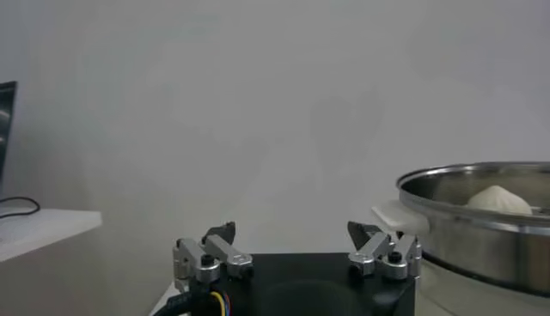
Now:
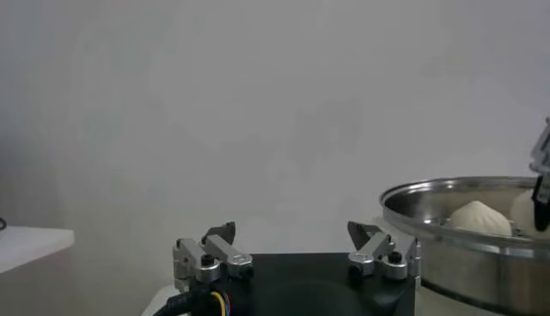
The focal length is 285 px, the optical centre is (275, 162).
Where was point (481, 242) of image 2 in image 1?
[499, 221]
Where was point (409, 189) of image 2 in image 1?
[427, 174]
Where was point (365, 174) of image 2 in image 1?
[381, 161]
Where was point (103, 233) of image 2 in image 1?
[125, 218]
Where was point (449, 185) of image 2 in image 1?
[468, 170]
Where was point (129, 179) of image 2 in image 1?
[149, 165]
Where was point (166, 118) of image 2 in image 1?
[183, 107]
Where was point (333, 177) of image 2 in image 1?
[349, 163]
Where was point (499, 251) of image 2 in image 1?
[518, 229]
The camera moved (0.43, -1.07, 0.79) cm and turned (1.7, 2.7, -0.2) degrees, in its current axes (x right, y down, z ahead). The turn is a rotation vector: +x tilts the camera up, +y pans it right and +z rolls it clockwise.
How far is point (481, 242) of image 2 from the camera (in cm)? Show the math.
Match in image 1: (499, 221)
Lens distortion: small
Corrected for the turn = (499, 221) rotated by (-1.7, -2.7, 0.2) degrees = (479, 228)
Disparity in y = 228 - 242 = -14 px
Pixels from centre = 228 - 162 = 66 px
Depth = (focal length * move down - pixels from centre * move ahead) / disparity = (285 * (-1.07) - 66 * 0.79) / (-14) = (-304.95 - 52.14) / (-14) = -357.09 / (-14) = 25.5 cm
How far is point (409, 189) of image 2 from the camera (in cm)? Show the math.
Match in image 1: (427, 174)
Lens distortion: small
Corrected for the turn = (427, 174) rotated by (-1.7, -2.7, 0.2) degrees = (410, 183)
Disparity in y = 183 - 189 = -6 px, too small to triangulate
Estimated depth ≈ 46.0 cm
